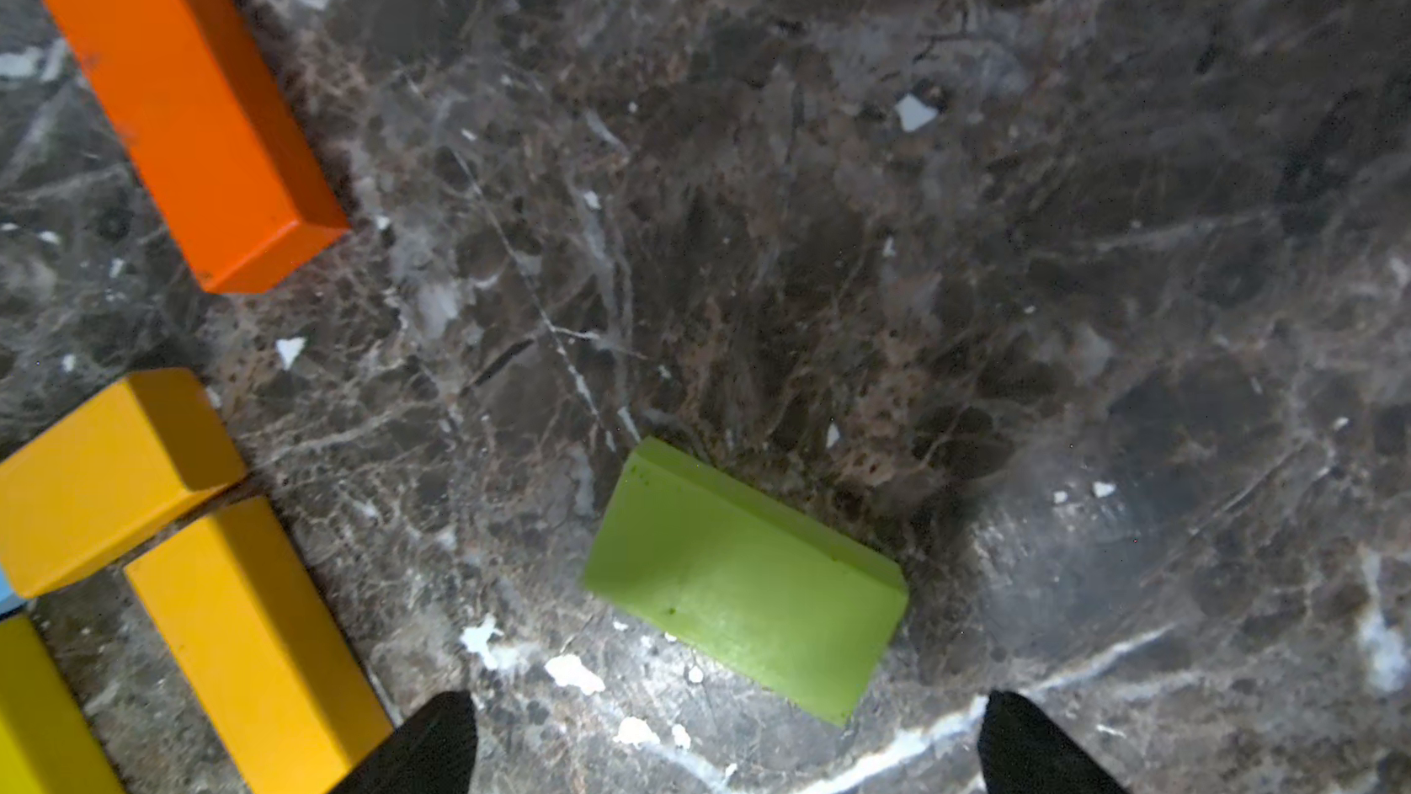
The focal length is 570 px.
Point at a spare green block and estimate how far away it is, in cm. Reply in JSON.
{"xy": [743, 579], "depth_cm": 11.3}
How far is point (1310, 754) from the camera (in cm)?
11.5
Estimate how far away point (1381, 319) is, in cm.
10.3
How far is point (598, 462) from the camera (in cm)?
13.0
